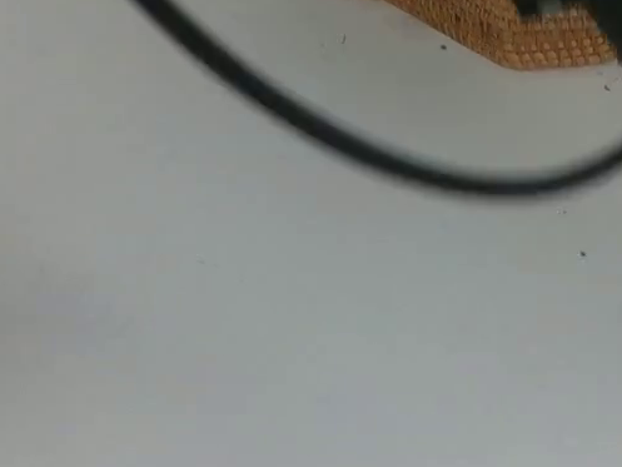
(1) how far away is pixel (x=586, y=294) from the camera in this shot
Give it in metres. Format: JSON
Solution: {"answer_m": 0.552}
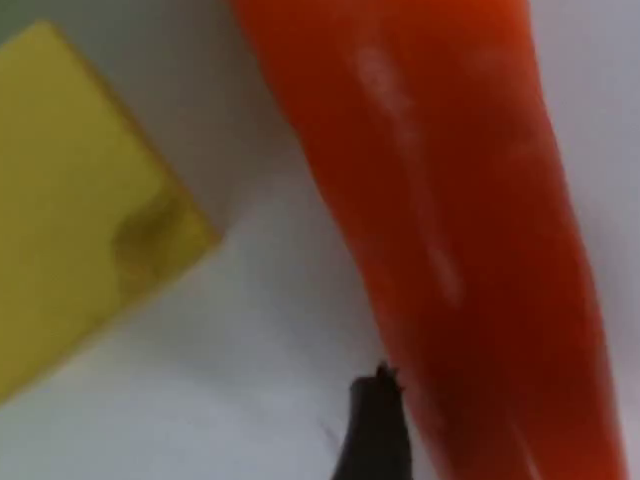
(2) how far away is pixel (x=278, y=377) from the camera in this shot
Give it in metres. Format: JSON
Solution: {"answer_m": 0.149}
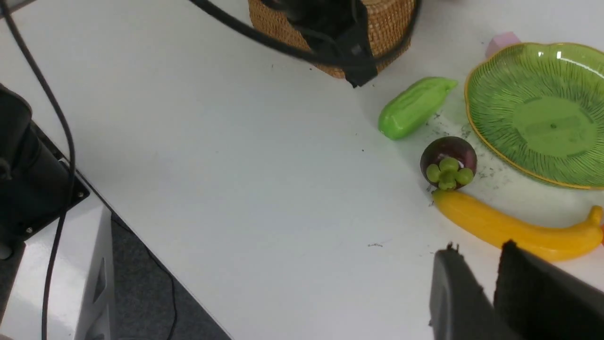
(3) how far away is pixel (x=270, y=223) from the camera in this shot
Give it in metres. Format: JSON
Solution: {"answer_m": 0.520}
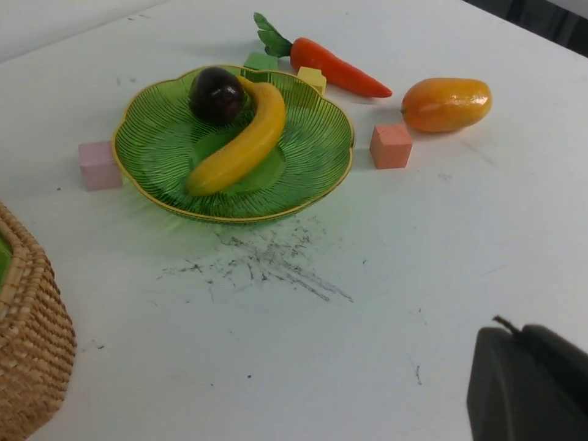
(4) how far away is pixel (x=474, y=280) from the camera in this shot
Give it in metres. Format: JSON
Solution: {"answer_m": 0.526}
